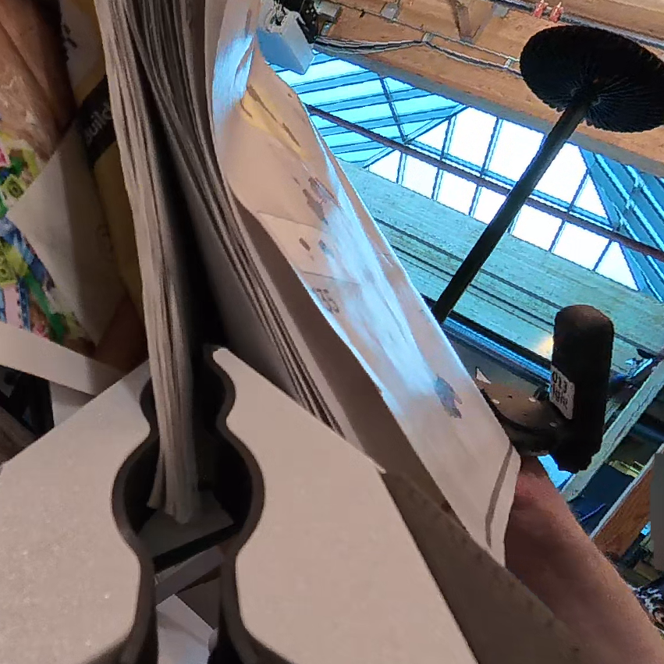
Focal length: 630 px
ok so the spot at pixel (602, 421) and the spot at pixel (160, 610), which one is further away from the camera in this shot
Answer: Of the spot at pixel (602, 421) and the spot at pixel (160, 610), the one farther from the camera is the spot at pixel (602, 421).
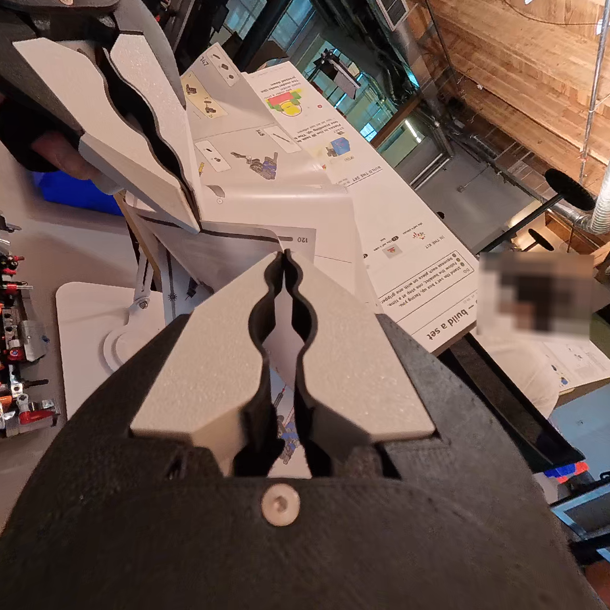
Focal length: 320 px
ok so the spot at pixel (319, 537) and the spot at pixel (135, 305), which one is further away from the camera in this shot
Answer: Of the spot at pixel (319, 537) and the spot at pixel (135, 305), the one farther from the camera is the spot at pixel (135, 305).
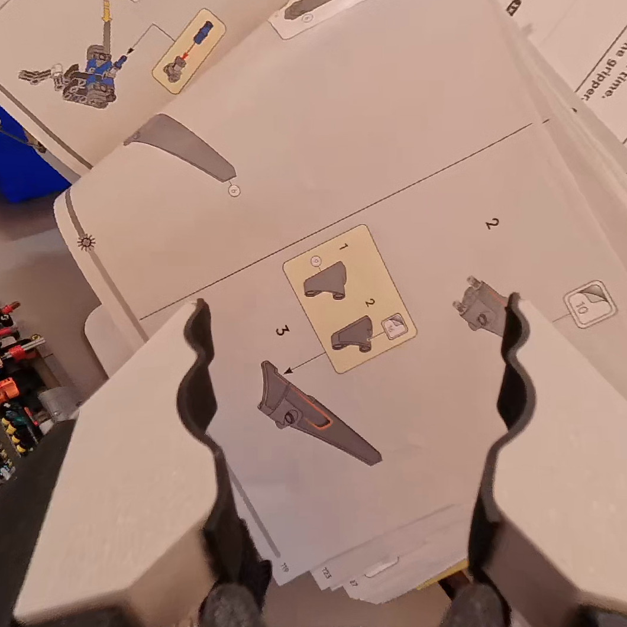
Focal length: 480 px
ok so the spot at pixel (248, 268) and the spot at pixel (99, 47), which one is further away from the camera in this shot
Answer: Of the spot at pixel (248, 268) and the spot at pixel (99, 47), the one farther from the camera is the spot at pixel (99, 47).
